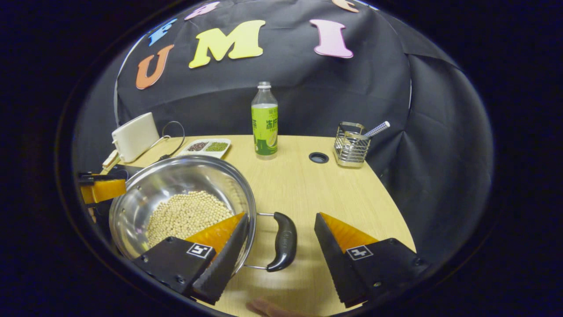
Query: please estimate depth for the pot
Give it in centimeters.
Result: 23.0 cm
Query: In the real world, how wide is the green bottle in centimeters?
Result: 5.8 cm
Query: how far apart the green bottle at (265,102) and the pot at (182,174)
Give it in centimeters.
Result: 24.4 cm
